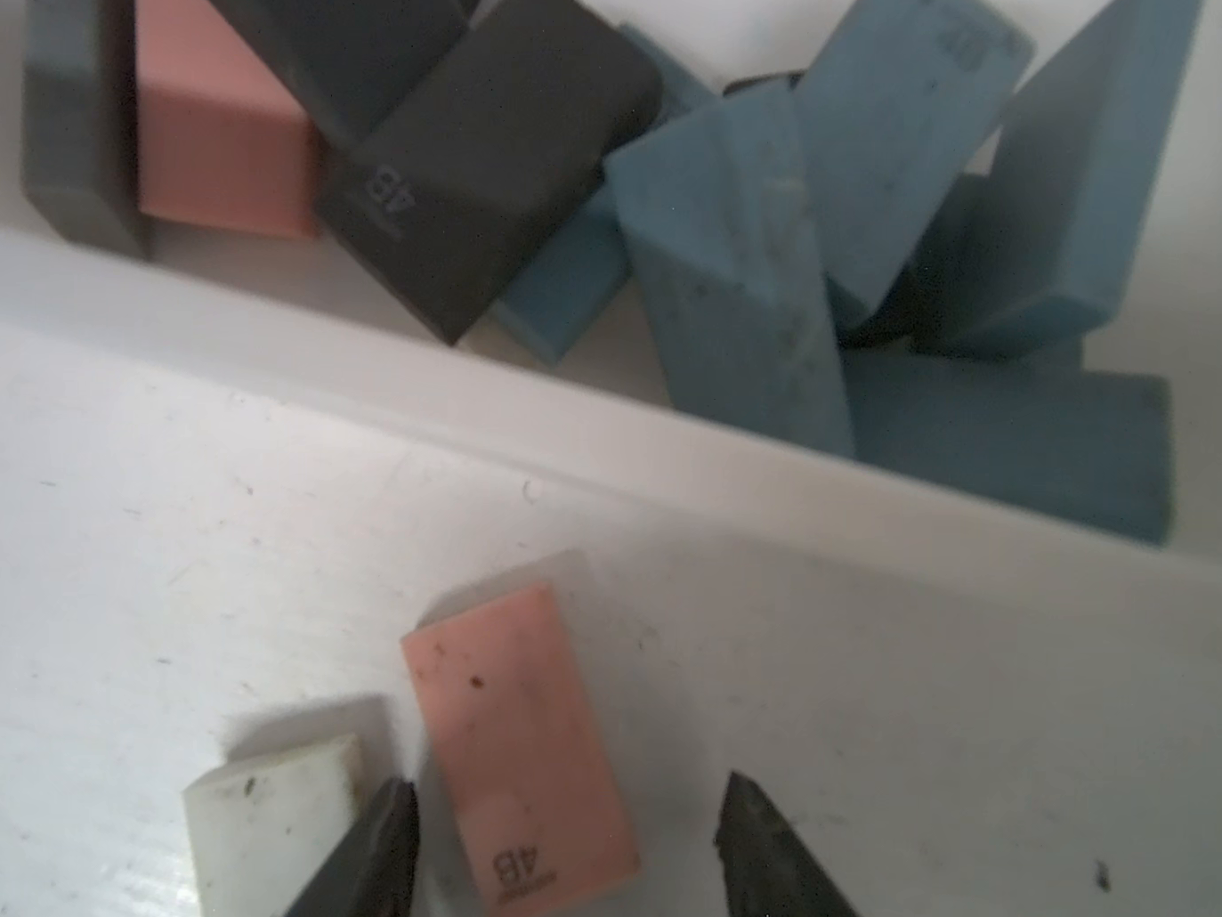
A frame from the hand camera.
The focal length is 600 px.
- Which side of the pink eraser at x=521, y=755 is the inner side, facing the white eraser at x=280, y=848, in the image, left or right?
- left
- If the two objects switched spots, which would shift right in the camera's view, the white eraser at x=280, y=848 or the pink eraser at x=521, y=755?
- the white eraser
